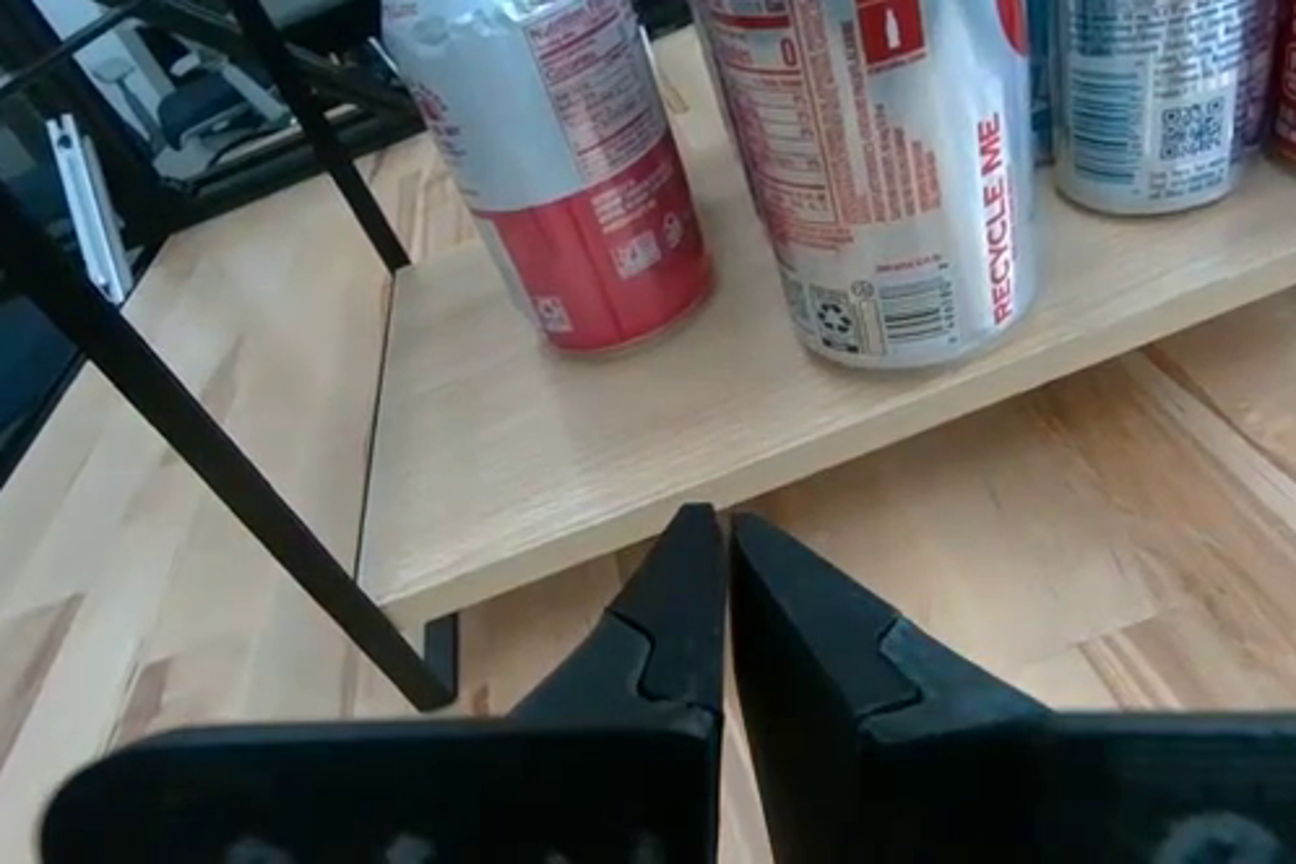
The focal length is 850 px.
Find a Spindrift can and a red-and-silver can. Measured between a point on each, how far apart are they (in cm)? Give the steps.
Spindrift can: at (867, 35), depth ≈ 15.8 cm
Red-and-silver can: at (516, 45), depth ≈ 20.3 cm
Offset across the image ≈ 7.6 cm
Depth offset = 20.3 − 15.8 = 4.5 cm
Straight-line distance = √(offset across the image² + depth offset²) = √(7.6² + 4.5²) = 8.8 cm
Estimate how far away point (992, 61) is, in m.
0.168
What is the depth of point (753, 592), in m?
0.084
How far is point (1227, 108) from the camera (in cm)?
21.1
